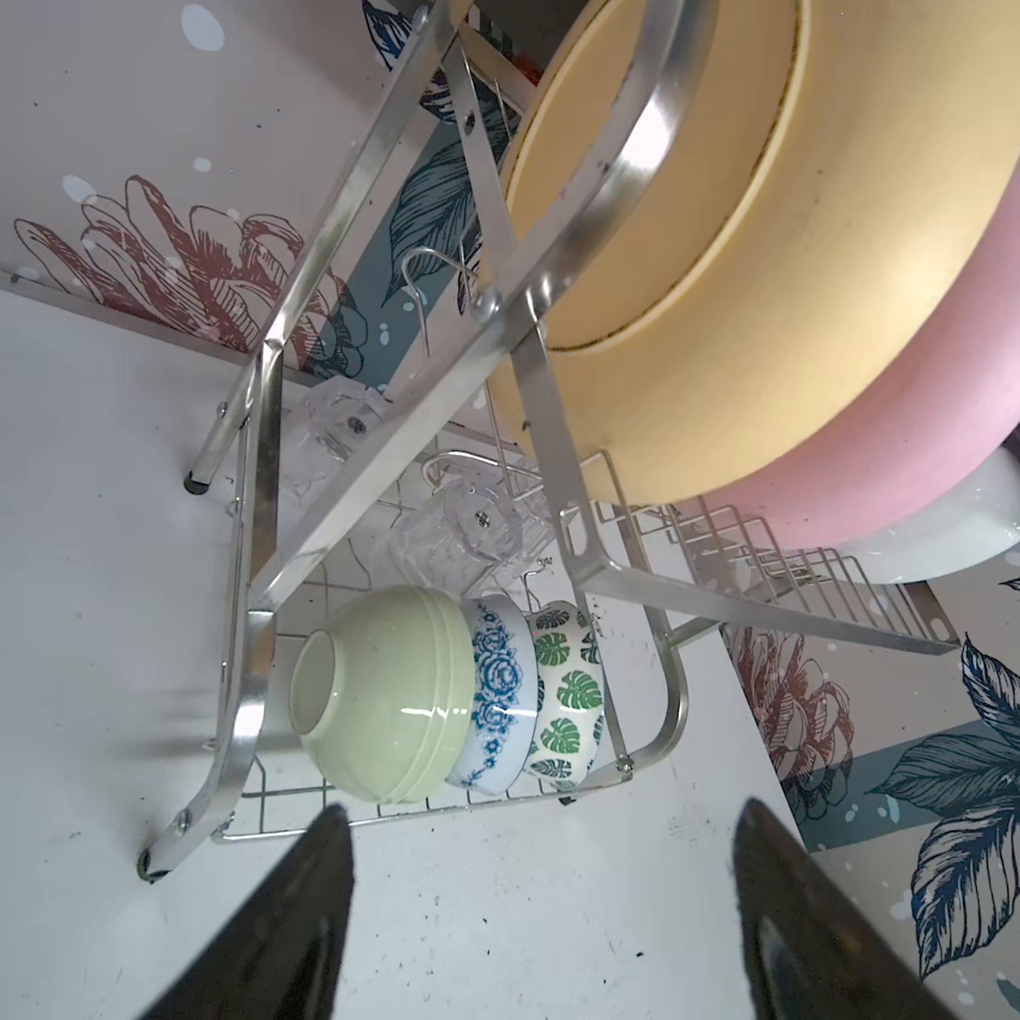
(1) Find the true width of the pale green bowl at [382, 688]. Use a full sentence.
Solution: A grasp on the pale green bowl at [382, 688] requires a jaw opening of about 3.9 inches.
(2) How far is the leaf-print bowl at [563, 635] from me, looking through this camera? Use a full sentence.
Solution: The depth of the leaf-print bowl at [563, 635] is 15.2 inches.
